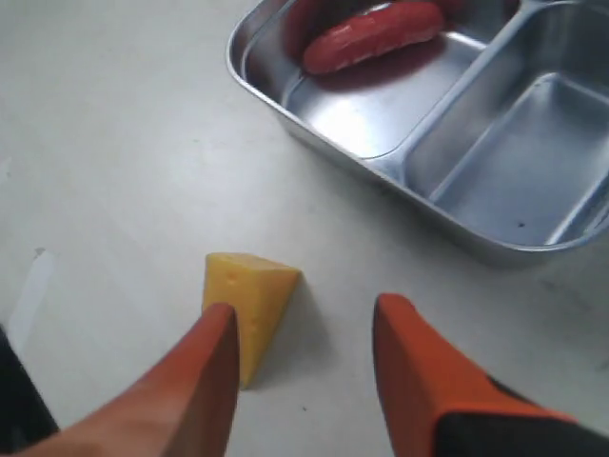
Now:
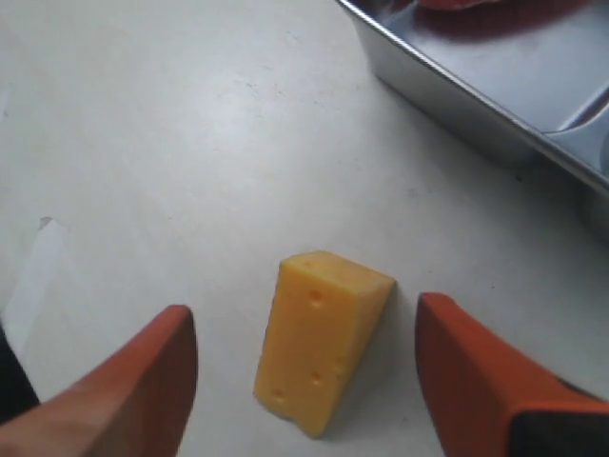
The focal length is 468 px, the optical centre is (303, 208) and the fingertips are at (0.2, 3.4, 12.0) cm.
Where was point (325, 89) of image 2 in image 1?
[252, 139]
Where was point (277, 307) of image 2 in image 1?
[206, 288]
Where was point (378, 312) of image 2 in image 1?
[286, 292]
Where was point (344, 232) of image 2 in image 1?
[264, 240]
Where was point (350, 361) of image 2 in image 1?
[262, 322]
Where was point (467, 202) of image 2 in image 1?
[347, 212]
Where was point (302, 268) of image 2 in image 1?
[222, 259]
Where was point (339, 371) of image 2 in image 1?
[254, 330]
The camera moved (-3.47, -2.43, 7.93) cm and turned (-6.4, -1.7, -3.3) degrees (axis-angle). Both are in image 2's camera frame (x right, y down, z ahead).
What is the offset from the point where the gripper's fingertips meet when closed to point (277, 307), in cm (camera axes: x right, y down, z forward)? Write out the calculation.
In image 1: (206, 288)
Lens distortion: small
Corrected for the turn = (206, 288) rotated by (6.4, 1.7, 3.3) degrees = (219, 230)
Disparity in y = 230 − 307 = -77 px
Pixels from centre = 230 − 208 = 22 px
Depth = (focal length × move down − pixels from centre × move ahead) / disparity = (468 × (-2.43) − 22 × 7.93) / (-77) = (-1137.24 − 174.46) / (-77) = -1311.7 / (-77) = 17.0 cm
Right of the camera = (x − centre x) × depth / focal length = (277 − 303) × 17.0 / 468 = -0.9 cm
Down from the camera = (y − centre y) × depth / focal length = (307 − 208) × 17.0 / 468 = 3.6 cm
Offset = (right, down, depth) − fingertips = (-0.9, 3.6, 17.0) − (0.2, 3.4, 12.0) = (-1.1, 0.2, 5.0) cm
Would the fingertips close on that exact spot? no
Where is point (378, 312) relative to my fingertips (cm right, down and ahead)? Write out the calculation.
In image 1: (286, 292)
Lens distortion: small
Corrected for the turn = (286, 292) rotated by (6.4, 1.7, 3.3) degrees = (297, 238)
Disparity in x = 297 − 378 = -81 px
Pixels from centre = 297 − 303 = -6 px
Depth = (focal length × move right − pixels from centre × move ahead) / disparity = (468 × (-3.47) − (-6) × 7.93) / (-81) = (-1623.96 − (-47.58)) / (-81) = -1576.38 / (-81) = 19.5 cm
Right of the camera = (x − centre x) × depth / focal length = (378 − 303) × 19.5 / 468 = 3.1 cm
Down from the camera = (y − centre y) × depth / focal length = (312 − 208) × 19.5 / 468 = 4.3 cm
Offset = (right, down, depth) − fingertips = (3.1, 4.3, 19.5) − (0.2, 3.4, 12.0) = (2.9, 0.9, 7.5) cm
Would the fingertips close on that exact spot? no
